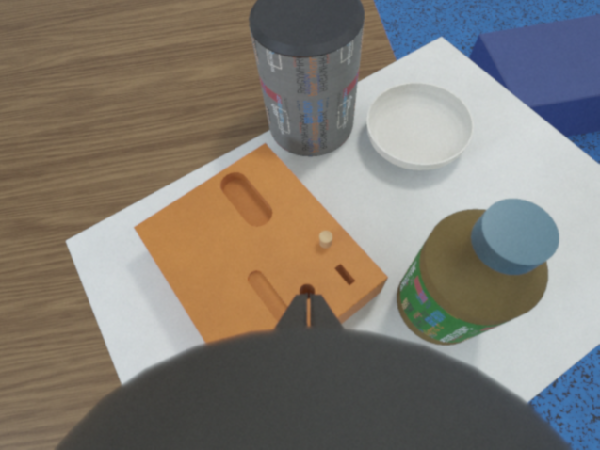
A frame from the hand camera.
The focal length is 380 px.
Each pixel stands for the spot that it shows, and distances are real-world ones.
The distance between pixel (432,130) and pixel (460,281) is 7.3 in.
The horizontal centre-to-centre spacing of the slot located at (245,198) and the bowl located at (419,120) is 6.0 in.
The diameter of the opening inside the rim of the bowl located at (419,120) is 3.2 in.
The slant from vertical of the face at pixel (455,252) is 34°.
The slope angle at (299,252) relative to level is 0°.
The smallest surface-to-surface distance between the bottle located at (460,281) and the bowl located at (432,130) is 2.7 in.
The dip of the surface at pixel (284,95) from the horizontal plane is 90°.
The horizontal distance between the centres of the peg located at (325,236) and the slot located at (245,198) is 2.6 in.
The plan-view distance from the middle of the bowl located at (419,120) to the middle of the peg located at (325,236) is 5.2 in.
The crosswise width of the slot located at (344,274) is 0.2 in.
